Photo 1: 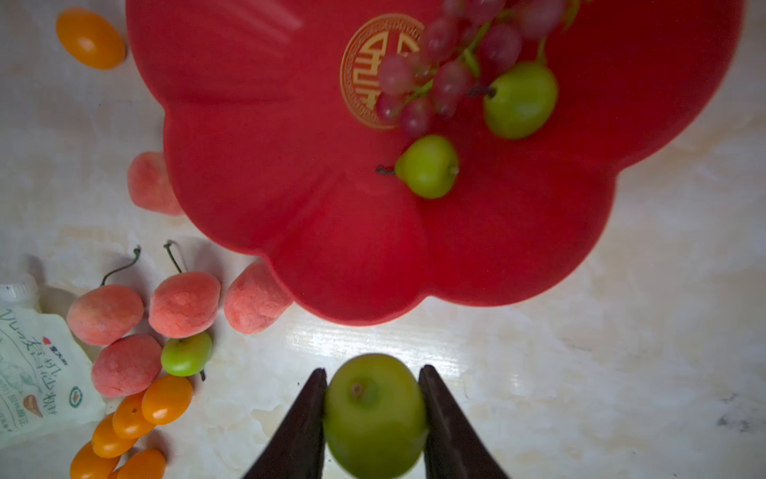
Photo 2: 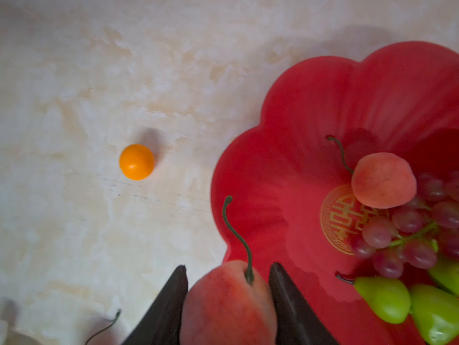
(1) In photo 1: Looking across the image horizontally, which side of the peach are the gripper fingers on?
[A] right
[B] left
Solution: A
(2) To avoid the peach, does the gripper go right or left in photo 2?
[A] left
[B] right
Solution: A
